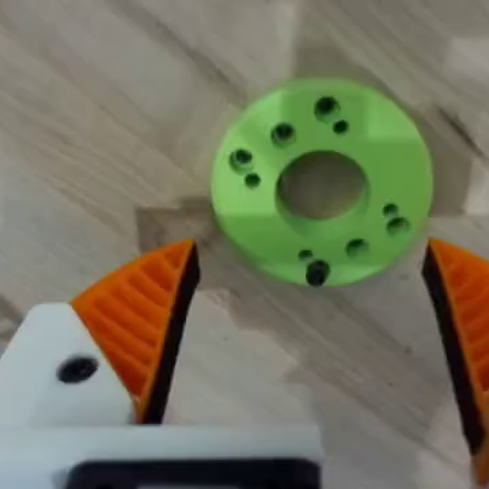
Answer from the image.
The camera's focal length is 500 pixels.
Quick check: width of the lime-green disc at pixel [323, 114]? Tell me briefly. Width-wise, the lime-green disc at pixel [323, 114] comes in at 8.6 centimeters.
